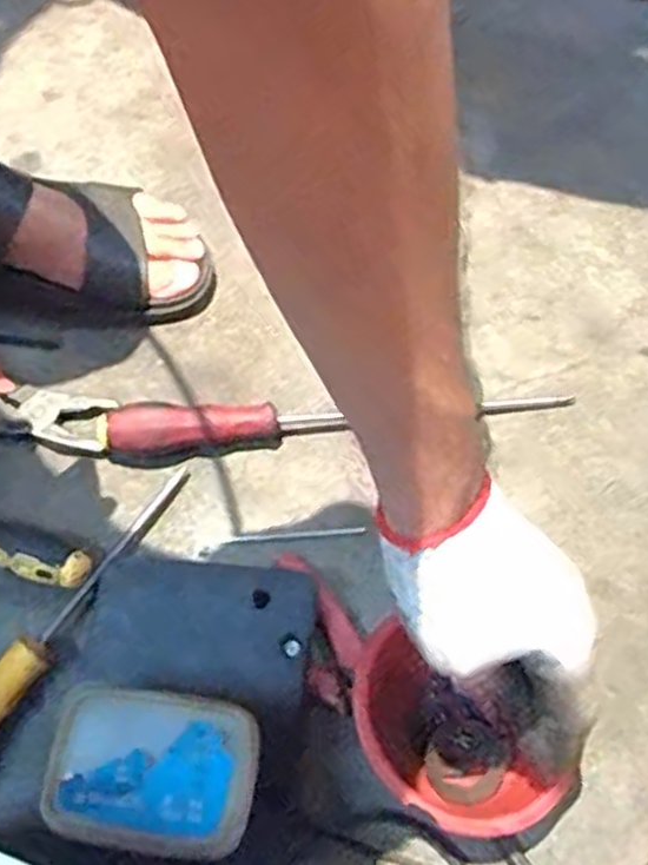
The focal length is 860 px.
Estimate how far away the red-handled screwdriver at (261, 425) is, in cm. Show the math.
Edge pixels: (102, 416), (566, 406)
Physical size parallel to the image plane ≈ 30.2 cm
Size in pixels = √((566 − 102)² + (416 − 406)²) = 464 px
Distance from the camera = focal length × physical size / size in pixels = 860 × 30.2 / 464 = 56.0 cm
